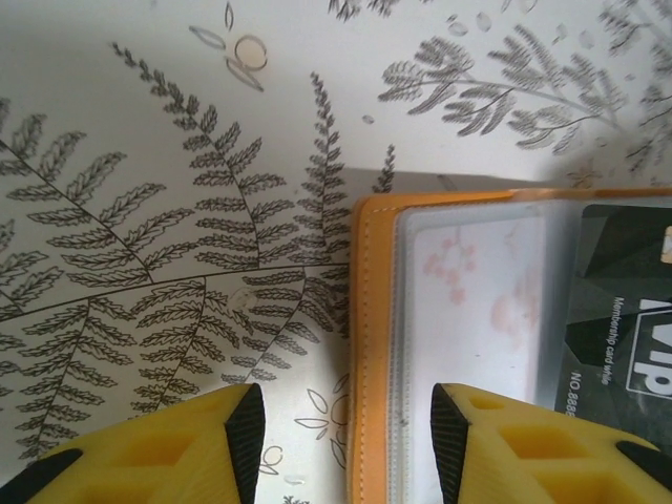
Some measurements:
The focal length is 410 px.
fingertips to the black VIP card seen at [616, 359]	0.095 m
